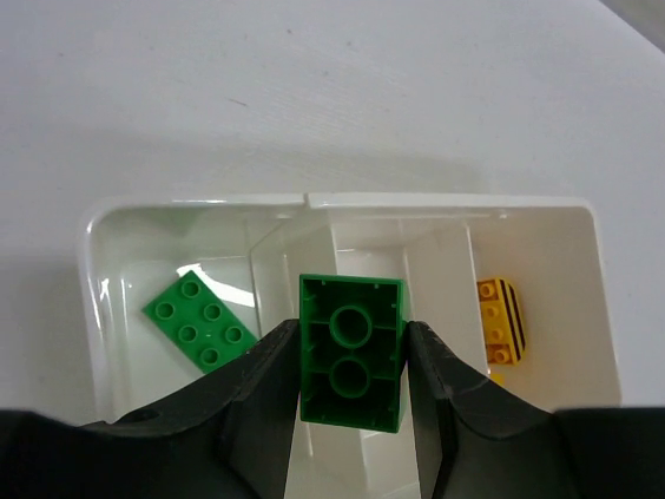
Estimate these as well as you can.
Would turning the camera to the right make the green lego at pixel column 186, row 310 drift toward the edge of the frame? yes
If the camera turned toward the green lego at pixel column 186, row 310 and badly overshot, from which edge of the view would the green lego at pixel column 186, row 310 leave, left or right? right
